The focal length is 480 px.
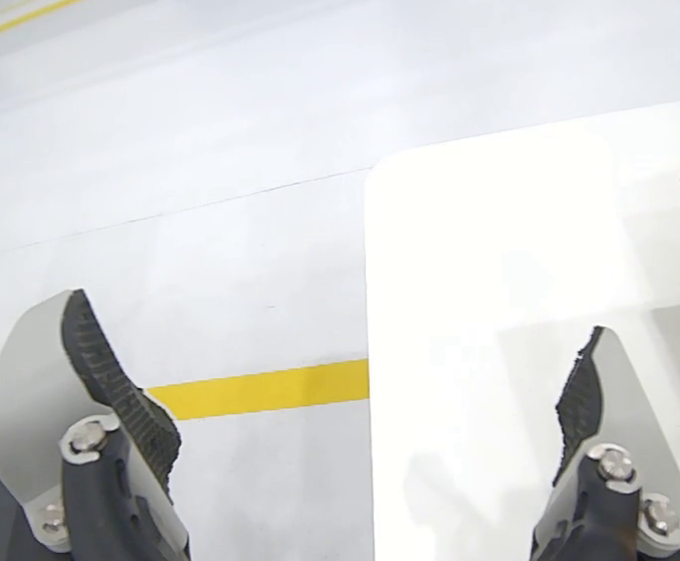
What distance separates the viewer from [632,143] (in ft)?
1.439

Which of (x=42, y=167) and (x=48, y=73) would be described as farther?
(x=48, y=73)

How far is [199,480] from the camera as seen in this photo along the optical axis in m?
1.045

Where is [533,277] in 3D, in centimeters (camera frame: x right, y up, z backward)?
(16.3, 0.3, -39.9)

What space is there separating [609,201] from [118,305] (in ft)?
4.263

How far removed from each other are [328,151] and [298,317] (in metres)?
0.554

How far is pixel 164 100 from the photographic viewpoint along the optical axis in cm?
182.4

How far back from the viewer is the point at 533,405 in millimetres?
346

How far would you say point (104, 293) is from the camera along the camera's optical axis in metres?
1.405

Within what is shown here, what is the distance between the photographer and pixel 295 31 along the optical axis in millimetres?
1836

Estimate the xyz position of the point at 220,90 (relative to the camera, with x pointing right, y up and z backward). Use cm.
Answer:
(-43.6, 69.2, -176.6)

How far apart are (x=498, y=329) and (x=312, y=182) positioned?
3.626ft

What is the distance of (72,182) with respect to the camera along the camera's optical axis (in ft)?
5.635

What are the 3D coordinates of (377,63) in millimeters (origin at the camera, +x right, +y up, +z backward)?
(125, 723, -1617)

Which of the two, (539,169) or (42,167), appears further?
(42,167)

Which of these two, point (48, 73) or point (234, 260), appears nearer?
point (234, 260)

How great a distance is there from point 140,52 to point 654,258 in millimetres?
2220

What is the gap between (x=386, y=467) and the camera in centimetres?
34.9

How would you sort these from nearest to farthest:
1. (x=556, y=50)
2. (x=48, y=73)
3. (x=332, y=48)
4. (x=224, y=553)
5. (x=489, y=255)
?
1. (x=489, y=255)
2. (x=224, y=553)
3. (x=556, y=50)
4. (x=332, y=48)
5. (x=48, y=73)

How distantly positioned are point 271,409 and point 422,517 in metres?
0.814

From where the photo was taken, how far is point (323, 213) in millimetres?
1353

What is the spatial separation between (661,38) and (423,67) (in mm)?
696

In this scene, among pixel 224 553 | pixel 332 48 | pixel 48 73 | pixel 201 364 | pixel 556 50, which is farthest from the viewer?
pixel 48 73
